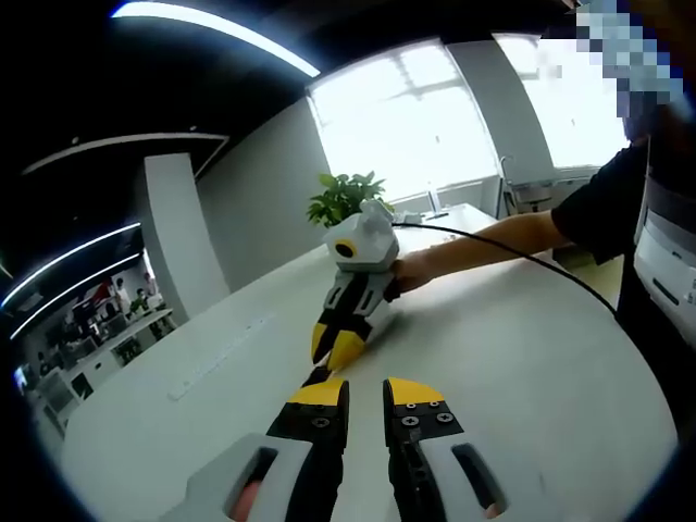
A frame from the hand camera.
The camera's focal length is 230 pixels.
The depth at pixel (x=295, y=376) is 26 cm.
The distance separating pixel (x=295, y=376) and pixel (x=326, y=396) is roughly 20 cm.
The range from the camera to pixel (x=347, y=152) is 222 cm.
Pixel (x=218, y=210) and pixel (x=278, y=421) are 382 cm apart.
The distance of pixel (x=347, y=152) from pixel (x=508, y=405) is about 252 cm.
Relative to the camera, pixel (x=508, y=405) sits at a depth of 13 cm.
